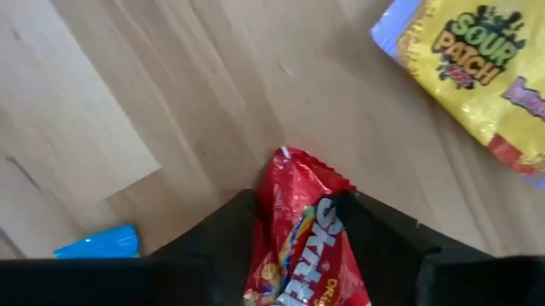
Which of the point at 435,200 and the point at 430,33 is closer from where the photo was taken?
the point at 430,33

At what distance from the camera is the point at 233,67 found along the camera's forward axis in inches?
3.84

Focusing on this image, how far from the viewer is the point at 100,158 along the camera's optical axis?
0.368 feet

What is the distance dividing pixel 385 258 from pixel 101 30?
0.391 feet

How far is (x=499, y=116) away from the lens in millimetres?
87

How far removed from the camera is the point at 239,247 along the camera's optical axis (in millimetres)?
77

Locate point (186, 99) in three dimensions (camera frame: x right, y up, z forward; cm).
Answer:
(-3.4, 2.0, 10.2)

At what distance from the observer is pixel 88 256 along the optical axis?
0.376 feet

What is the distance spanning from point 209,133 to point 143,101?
27mm

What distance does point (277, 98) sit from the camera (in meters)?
0.10

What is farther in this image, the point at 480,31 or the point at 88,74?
the point at 88,74

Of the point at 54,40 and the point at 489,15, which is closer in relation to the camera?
the point at 489,15

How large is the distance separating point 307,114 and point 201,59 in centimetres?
4.2

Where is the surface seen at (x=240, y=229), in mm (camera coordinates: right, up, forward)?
(-10, -21, 77)

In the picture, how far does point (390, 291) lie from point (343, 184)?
4.0 cm

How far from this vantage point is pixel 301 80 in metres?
0.10

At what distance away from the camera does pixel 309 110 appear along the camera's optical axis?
9.9 cm
